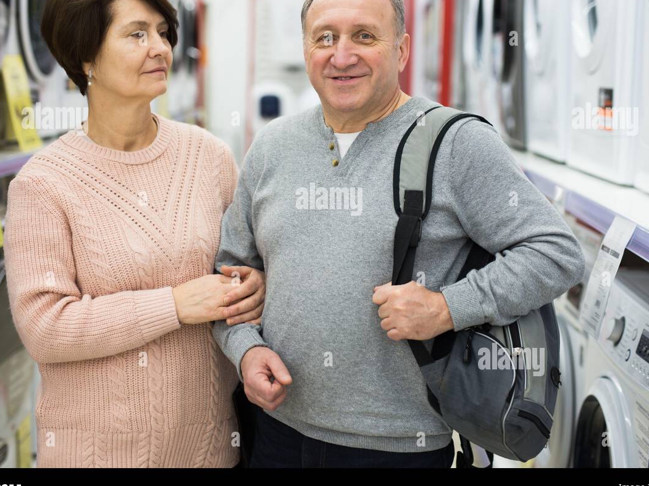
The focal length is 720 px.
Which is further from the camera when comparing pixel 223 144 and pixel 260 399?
pixel 223 144

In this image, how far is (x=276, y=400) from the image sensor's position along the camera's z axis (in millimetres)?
1194

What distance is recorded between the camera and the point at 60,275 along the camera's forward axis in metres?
1.25

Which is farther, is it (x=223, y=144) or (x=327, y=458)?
(x=223, y=144)

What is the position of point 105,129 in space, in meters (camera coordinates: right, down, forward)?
(-0.41, -0.21, 1.35)

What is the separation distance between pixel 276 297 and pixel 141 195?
0.32 m

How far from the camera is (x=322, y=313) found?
1206 mm

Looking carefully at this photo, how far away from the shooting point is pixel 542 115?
8.65 feet

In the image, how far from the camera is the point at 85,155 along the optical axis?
51.8 inches

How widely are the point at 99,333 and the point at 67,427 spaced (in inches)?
8.6

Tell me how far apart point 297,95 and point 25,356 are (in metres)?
3.35

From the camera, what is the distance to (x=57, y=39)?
51.4 inches

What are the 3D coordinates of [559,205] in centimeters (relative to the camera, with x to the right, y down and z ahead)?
(64, -10, 197)

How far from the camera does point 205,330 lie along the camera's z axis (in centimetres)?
138

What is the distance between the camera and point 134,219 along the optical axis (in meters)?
1.31

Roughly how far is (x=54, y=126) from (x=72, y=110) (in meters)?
0.27

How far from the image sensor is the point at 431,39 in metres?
5.46

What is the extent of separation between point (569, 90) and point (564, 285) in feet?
4.75

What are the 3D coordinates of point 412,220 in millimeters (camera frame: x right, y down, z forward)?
(137, -35, 1126)
